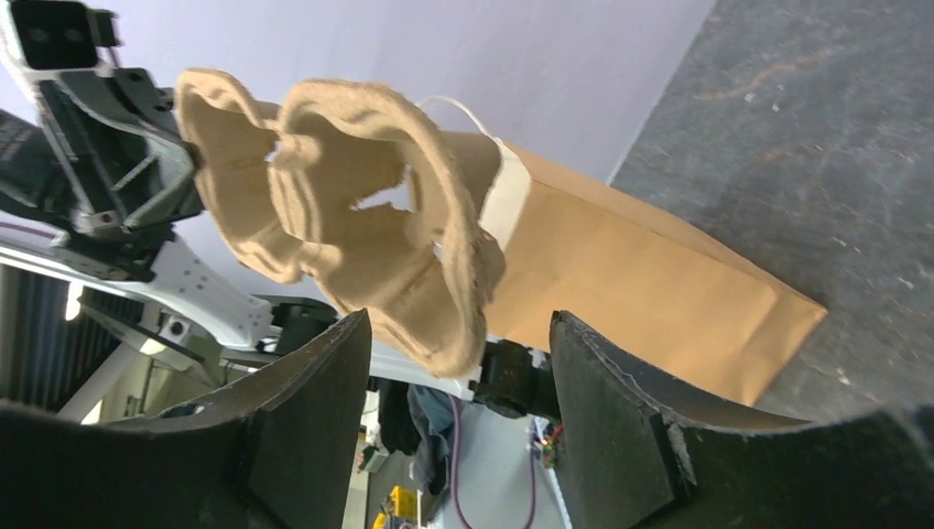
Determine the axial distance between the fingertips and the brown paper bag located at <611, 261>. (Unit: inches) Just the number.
5.1

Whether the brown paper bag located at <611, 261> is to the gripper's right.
yes

